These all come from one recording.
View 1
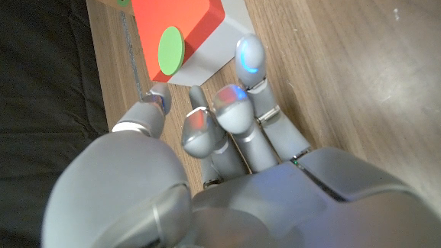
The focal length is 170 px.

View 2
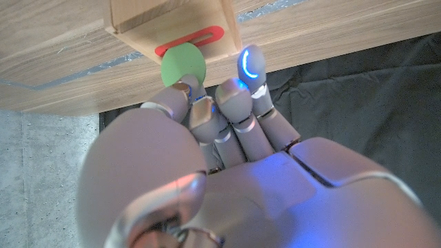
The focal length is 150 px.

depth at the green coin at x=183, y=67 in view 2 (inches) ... 5.1
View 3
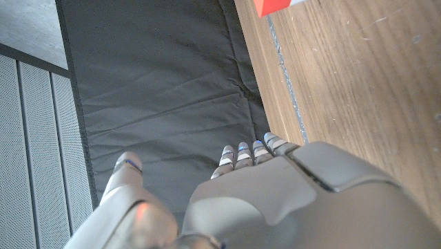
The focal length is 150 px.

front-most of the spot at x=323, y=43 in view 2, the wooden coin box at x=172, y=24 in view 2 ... wooden coin box at x=172, y=24 in view 2
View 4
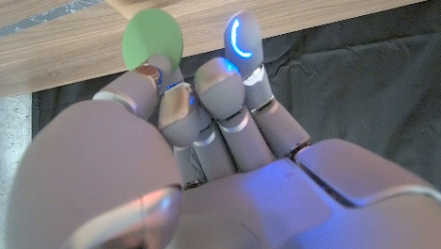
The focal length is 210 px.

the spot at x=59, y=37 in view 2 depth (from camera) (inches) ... 8.8
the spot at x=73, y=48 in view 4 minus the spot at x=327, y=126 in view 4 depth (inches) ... -5.3
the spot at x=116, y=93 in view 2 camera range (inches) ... 18.0
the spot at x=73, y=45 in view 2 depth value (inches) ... 9.6
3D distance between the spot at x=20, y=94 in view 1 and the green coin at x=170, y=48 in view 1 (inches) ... 22.6
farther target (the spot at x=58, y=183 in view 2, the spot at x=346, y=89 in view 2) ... spot at x=58, y=183 in view 2
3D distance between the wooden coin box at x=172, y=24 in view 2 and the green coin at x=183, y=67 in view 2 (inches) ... 1.1
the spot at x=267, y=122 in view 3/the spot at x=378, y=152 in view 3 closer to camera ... spot at x=378, y=152 in view 3
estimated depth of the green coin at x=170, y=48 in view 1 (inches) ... 7.1
